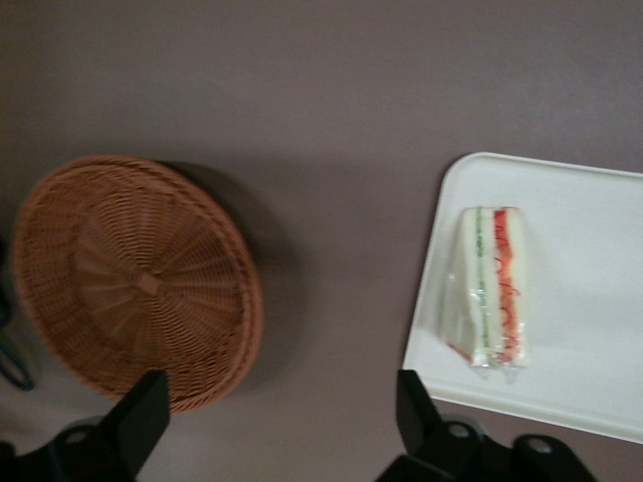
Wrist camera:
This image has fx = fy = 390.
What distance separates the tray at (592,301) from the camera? 37.7 cm.
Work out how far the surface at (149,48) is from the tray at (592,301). 50.3 cm.
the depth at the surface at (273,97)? 37.8 cm.
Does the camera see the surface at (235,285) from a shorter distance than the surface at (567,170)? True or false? False.
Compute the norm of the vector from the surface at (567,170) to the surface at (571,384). 22.3 cm.
